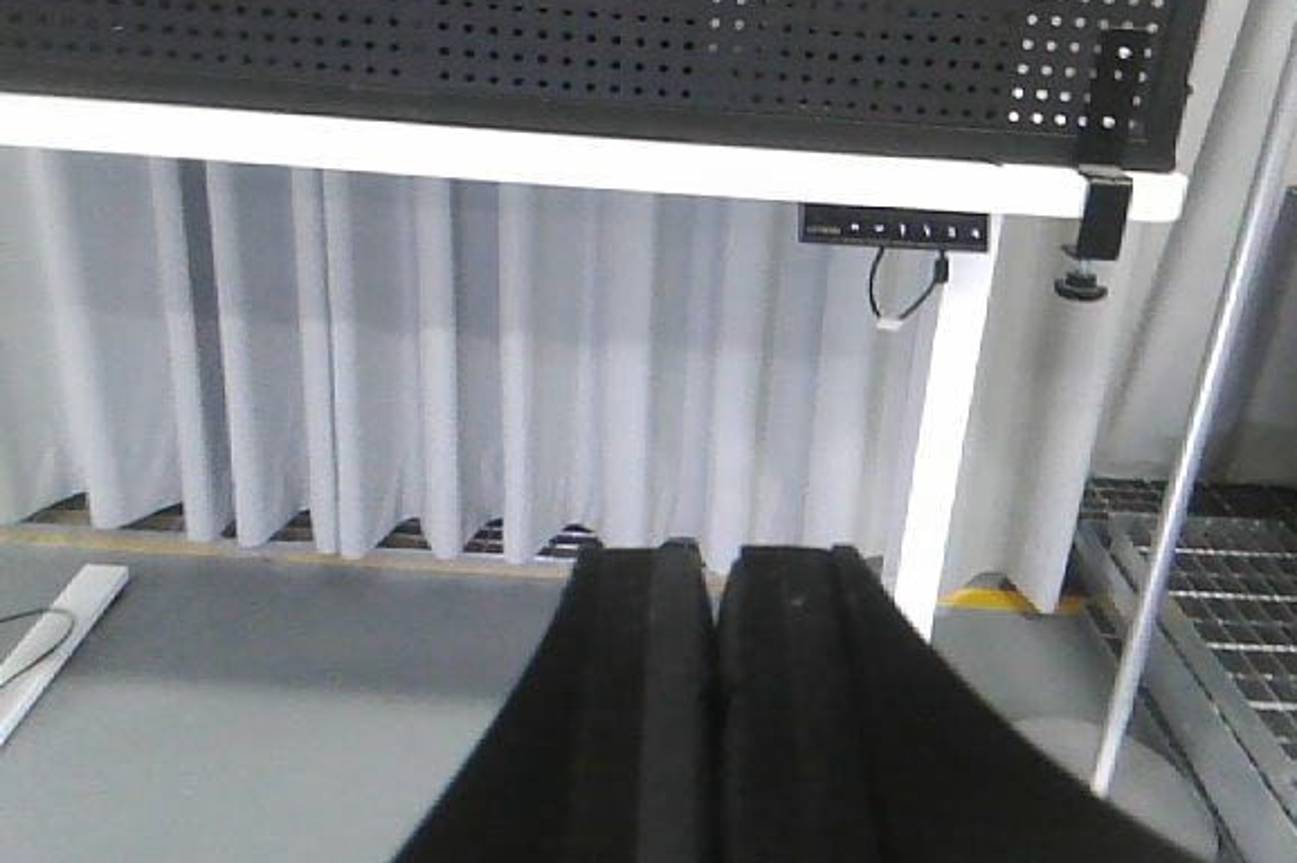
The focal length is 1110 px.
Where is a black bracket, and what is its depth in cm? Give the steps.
Pixel: (1102, 144)
Endpoints: (1083, 299), (1126, 30)
Apparent size = sqrt((1126 - 1083)**2 + (299 - 30)**2) = 272 px
Actual size ~ 18.4 cm
Distance = focal length * actual size / apparent size = 1110 * 18.4 / 272 = 75.1 cm
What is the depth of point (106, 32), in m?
0.729
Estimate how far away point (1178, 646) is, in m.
1.416
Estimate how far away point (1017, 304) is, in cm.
155.0
